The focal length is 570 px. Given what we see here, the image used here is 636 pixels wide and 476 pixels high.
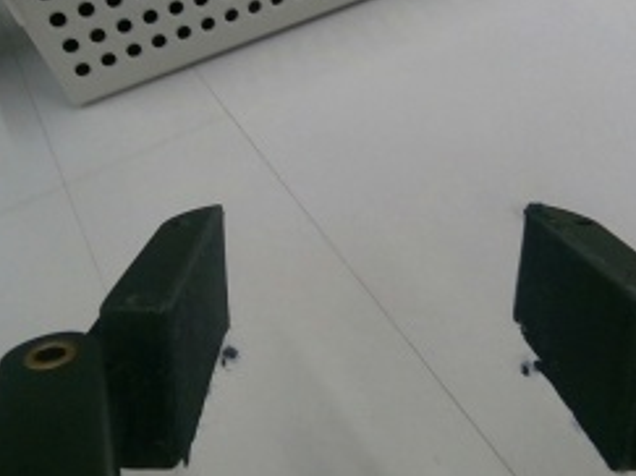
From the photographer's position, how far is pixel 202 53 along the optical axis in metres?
0.34

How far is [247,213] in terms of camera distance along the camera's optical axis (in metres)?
0.26

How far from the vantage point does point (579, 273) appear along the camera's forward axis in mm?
85

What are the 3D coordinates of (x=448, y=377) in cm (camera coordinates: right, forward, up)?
(4.7, 20.6, -5.0)

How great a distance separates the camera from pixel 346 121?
29.5 cm

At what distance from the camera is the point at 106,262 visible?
0.836 ft

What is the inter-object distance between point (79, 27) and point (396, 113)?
0.17 m

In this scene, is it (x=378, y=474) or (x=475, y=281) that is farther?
(x=475, y=281)

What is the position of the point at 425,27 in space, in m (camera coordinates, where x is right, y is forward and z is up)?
(0.066, 0.341, 0.129)

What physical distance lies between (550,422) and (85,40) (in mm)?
282

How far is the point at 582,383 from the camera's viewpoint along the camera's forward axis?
8.5cm

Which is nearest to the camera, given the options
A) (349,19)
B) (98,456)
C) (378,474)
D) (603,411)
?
(98,456)

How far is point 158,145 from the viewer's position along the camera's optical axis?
299 mm

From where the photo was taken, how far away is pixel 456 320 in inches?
8.64

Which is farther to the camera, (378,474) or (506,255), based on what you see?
(506,255)

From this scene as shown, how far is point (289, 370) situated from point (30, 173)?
0.18 meters

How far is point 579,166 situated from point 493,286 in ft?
0.26

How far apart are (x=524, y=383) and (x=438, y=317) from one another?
0.04 meters

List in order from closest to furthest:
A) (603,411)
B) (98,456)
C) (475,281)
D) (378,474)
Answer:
1. (98,456)
2. (603,411)
3. (378,474)
4. (475,281)

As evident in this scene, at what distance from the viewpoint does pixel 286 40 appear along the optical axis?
346mm

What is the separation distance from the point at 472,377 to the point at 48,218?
0.21 meters

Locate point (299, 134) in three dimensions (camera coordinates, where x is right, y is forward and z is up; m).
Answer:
(-0.009, 0.293, 0.054)

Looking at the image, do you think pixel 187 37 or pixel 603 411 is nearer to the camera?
pixel 603 411
